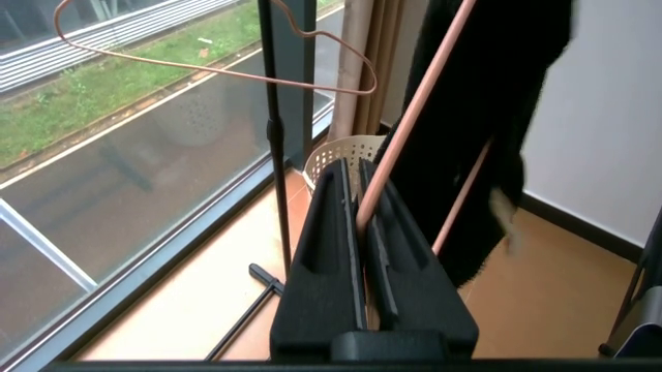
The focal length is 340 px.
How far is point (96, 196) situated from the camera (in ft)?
3.245

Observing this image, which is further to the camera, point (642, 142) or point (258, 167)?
point (258, 167)

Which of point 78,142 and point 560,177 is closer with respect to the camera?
point 78,142

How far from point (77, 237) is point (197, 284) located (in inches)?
16.24

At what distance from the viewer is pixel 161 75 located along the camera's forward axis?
98.1cm

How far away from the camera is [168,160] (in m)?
1.155

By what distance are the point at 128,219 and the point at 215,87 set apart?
54.2cm

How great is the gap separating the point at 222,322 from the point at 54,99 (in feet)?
2.669

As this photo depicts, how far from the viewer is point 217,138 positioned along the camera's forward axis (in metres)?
1.307

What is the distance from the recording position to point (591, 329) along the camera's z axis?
4.019 ft

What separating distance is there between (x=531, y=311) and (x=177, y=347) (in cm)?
126.6

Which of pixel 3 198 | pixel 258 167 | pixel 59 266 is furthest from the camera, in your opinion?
pixel 258 167

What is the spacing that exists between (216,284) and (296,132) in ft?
2.263

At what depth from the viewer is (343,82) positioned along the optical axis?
136.4 cm

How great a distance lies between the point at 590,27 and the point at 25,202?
5.540ft

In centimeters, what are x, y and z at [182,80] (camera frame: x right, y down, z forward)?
(-46.2, -33.1, 104.8)

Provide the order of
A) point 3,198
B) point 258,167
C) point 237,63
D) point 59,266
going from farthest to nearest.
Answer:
point 258,167
point 237,63
point 59,266
point 3,198

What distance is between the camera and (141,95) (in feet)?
3.137

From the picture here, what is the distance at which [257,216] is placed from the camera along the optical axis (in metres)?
1.449

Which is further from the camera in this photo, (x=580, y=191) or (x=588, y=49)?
(x=580, y=191)

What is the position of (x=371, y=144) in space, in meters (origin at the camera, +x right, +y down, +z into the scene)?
(0.168, -0.165, 1.349)

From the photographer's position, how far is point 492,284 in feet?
4.324

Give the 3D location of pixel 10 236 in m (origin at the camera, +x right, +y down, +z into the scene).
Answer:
(-0.814, 0.130, 0.841)
